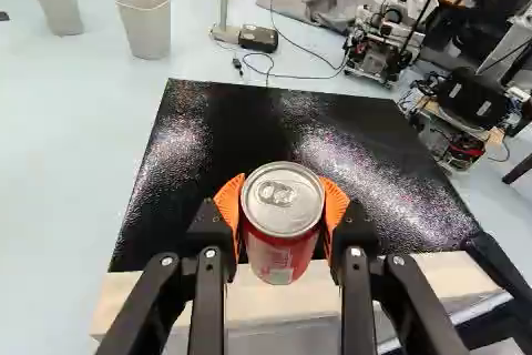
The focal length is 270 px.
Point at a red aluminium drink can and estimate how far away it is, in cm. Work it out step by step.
Location: (283, 193)
Edge pixels: (245, 222), (317, 222)
Apparent span = 317 - 245 = 72 px
Physical span ≈ 4.1 cm
Distance = focal length · physical span / apparent span = 270 · 4.1 / 72 = 15.4 cm
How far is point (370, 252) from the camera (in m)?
0.129
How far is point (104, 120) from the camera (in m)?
1.435
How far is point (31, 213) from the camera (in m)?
1.015
